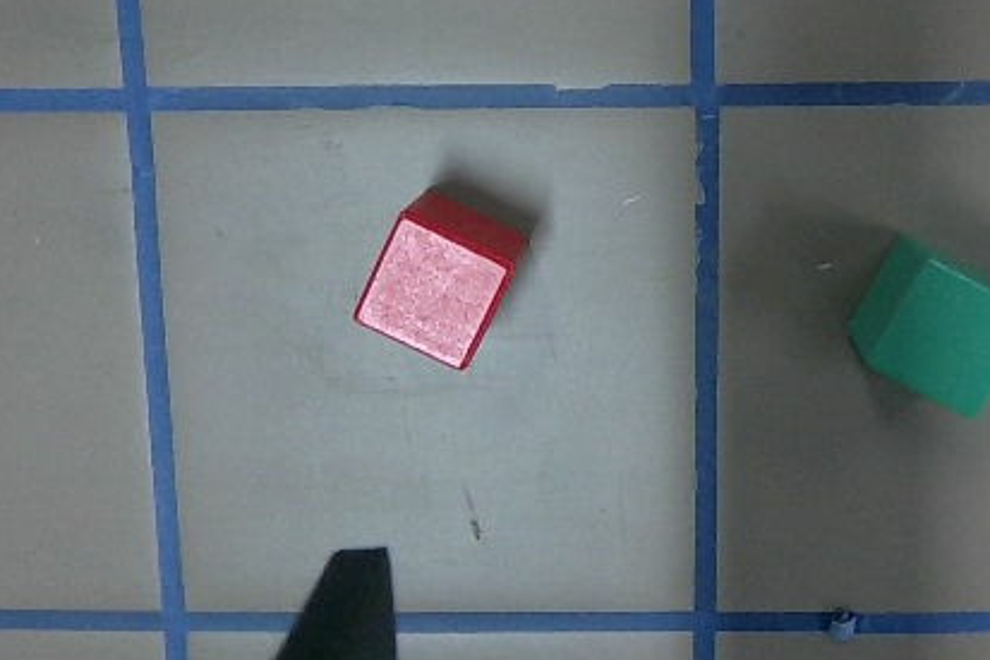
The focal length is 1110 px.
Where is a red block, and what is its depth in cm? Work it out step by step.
Position in the image: (447, 265)
Opposite edges: (409, 344), (472, 209)
Span in the image = √((472 - 409)² + (344 - 209)²) = 149 px
Actual span ≈ 6.1 cm
Depth = focal length · actual span / span in the image = 1110 · 6.1 / 149 = 45.4 cm
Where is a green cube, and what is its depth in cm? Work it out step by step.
Position in the image: (936, 330)
Opposite edges: (907, 385), (969, 272)
Span in the image = √((969 - 907)² + (385 - 272)²) = 129 px
Actual span ≈ 5.0 cm
Depth = focal length · actual span / span in the image = 1110 · 5.0 / 129 = 43.0 cm
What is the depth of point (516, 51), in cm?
46.3
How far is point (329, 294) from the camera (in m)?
0.481
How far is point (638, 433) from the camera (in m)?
0.489
